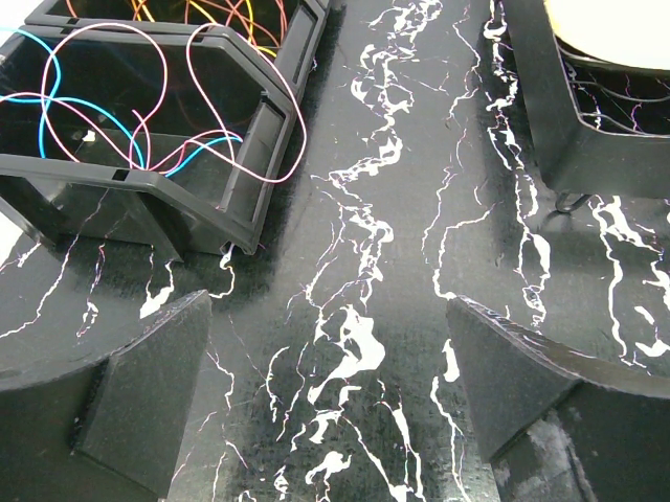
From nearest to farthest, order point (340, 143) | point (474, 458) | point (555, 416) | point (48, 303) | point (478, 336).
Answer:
point (555, 416), point (478, 336), point (474, 458), point (48, 303), point (340, 143)

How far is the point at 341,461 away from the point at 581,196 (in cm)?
22.3

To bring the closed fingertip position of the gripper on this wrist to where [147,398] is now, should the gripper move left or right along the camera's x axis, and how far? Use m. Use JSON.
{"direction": "left", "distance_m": 0.044}

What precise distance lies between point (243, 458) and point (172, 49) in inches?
9.52

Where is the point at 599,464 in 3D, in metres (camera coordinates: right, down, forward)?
(0.042, 0.034, 0.065)

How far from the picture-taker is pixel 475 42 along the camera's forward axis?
1.216 feet

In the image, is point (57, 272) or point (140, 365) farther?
point (57, 272)

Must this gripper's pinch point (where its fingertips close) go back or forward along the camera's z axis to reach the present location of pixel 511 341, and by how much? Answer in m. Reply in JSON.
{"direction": "back", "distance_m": 0.049}

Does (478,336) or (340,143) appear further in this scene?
(340,143)

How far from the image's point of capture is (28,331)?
9.39 inches

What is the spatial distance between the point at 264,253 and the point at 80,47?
0.593ft

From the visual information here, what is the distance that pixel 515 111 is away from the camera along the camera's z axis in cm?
32.2

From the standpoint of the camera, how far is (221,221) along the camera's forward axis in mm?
218

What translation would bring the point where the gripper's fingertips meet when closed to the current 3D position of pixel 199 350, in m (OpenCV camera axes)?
(-0.044, 0.013, -0.013)

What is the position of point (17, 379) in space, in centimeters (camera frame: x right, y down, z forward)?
(-5.6, 2.2, 7.0)

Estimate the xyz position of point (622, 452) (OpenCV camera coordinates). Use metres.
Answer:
(0.042, 0.029, 0.060)

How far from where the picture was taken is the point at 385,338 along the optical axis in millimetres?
229

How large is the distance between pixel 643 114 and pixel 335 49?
25.7 centimetres

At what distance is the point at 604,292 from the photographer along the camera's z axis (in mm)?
239

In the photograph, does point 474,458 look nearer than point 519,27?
Yes

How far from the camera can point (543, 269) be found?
0.248 meters

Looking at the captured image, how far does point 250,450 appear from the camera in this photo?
0.201 metres

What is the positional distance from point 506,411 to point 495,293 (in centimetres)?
15.2

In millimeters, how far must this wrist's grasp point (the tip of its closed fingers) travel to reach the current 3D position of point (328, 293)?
96

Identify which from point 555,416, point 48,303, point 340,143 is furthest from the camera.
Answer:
point 340,143

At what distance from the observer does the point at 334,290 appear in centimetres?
24.6
